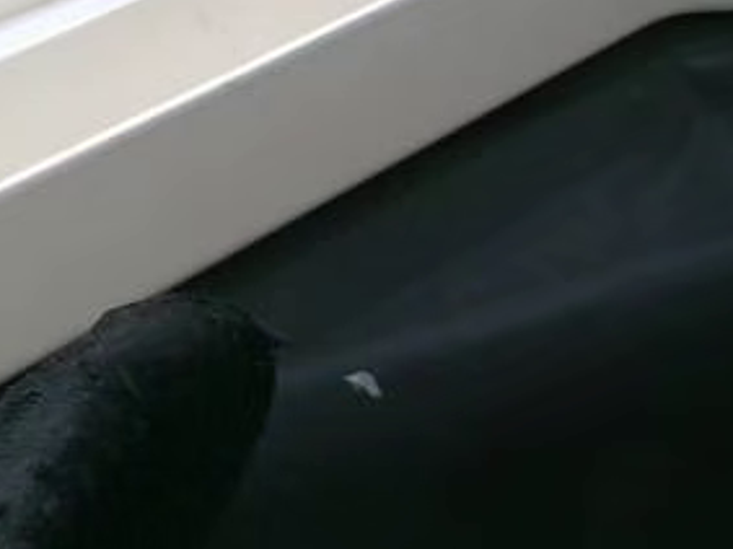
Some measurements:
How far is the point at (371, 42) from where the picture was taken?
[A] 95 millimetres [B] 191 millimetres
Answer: B
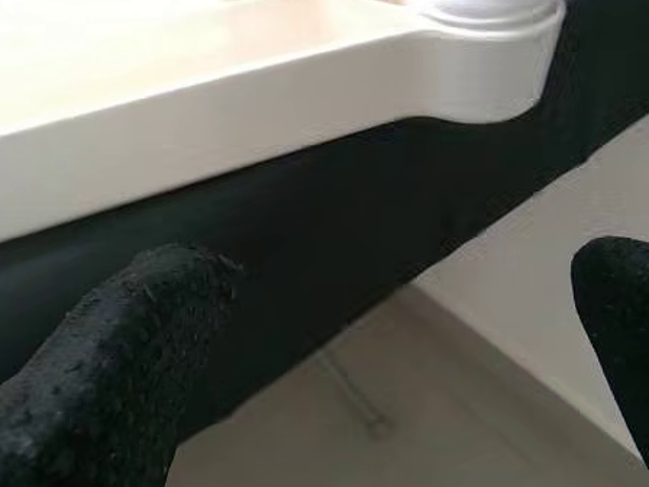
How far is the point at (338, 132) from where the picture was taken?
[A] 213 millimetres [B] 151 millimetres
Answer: A
